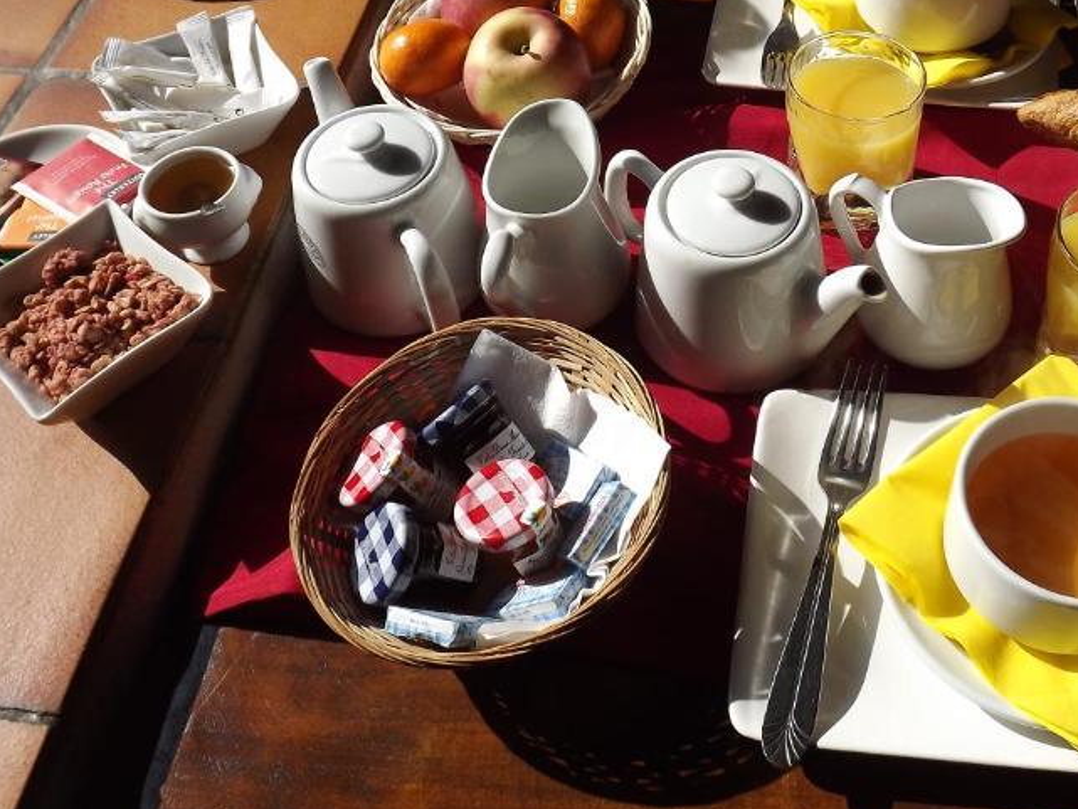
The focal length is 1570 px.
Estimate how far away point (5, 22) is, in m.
1.006
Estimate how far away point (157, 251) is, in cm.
77.0
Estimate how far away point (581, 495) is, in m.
0.708
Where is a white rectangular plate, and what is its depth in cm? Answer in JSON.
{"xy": [945, 717], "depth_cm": 64.9}
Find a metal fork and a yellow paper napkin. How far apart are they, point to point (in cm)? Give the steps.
Metal fork: pixel (819, 587), depth ≈ 67.5 cm
Yellow paper napkin: pixel (998, 658), depth ≈ 64.4 cm
Offset across the image ≈ 7.4 cm
Depth offset = 67.5 - 64.4 = 3.1 cm
Total distance = √(offset across the image² + depth offset²) = √(7.4² + 3.1²) = 8.0 cm
